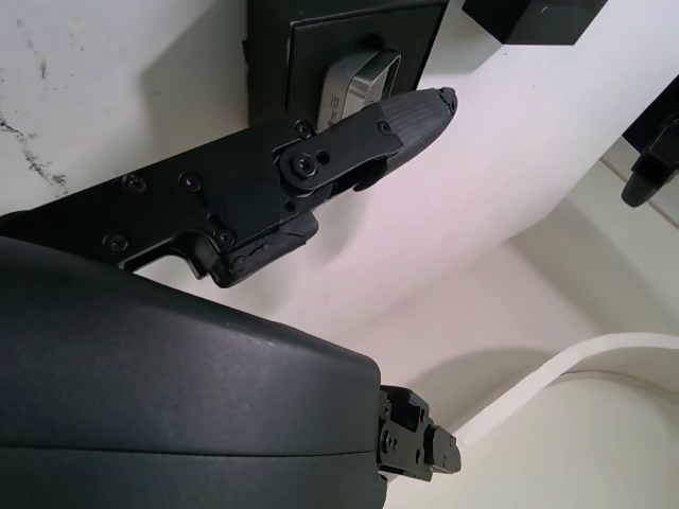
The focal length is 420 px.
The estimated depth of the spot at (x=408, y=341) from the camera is 961 mm.
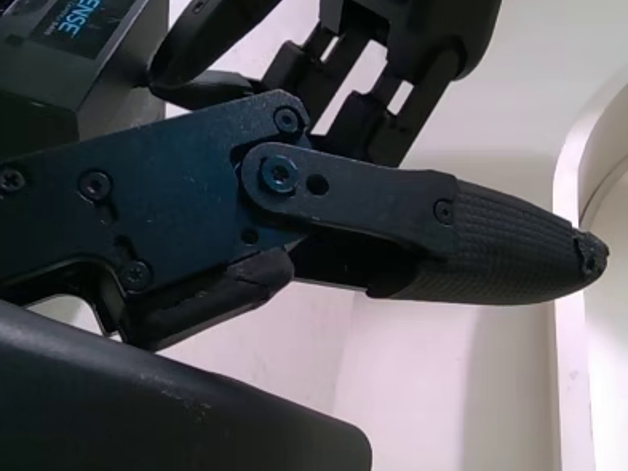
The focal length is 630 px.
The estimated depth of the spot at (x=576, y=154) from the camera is 780 mm.
